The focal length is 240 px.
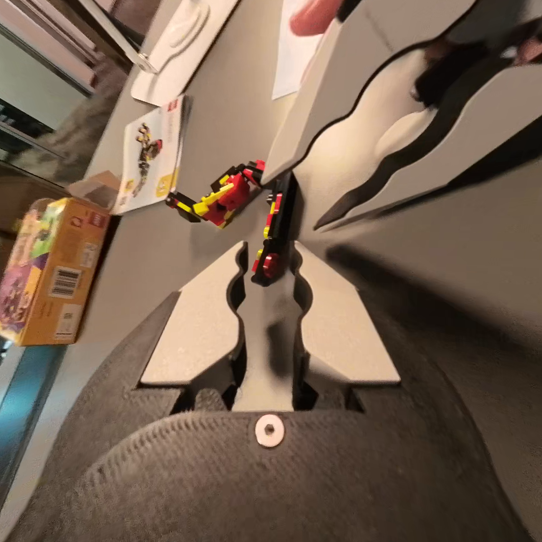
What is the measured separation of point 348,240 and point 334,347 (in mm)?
84

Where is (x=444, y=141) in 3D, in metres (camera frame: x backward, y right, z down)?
(-0.094, 0.069, -0.052)

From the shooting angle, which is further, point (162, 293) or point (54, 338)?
point (54, 338)

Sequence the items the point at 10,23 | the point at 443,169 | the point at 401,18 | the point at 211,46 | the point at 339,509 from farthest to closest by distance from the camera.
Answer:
1. the point at 10,23
2. the point at 211,46
3. the point at 443,169
4. the point at 401,18
5. the point at 339,509

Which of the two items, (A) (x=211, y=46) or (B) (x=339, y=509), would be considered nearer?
(B) (x=339, y=509)

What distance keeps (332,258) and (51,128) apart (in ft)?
16.766

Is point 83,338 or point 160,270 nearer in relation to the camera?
point 160,270

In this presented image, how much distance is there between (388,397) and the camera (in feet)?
0.199

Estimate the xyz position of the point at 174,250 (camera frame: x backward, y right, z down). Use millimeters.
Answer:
(-222, -90, -20)

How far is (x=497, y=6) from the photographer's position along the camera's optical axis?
8.3cm

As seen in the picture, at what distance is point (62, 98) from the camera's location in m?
3.078

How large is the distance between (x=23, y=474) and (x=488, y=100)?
0.463 meters

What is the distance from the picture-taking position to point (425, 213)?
12.3 centimetres

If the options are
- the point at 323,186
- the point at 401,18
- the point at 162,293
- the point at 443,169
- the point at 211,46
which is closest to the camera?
the point at 401,18

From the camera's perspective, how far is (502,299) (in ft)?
0.328

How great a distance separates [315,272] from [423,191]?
63 mm

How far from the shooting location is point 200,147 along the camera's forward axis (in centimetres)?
24.5

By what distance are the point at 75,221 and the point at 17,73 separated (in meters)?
4.381

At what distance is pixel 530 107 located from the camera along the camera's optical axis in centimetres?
8.4

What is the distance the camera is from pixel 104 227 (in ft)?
0.950

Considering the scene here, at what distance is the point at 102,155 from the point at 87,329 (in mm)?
286

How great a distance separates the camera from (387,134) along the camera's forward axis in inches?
5.47

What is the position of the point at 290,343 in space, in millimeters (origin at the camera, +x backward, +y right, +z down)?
(-143, 12, 43)
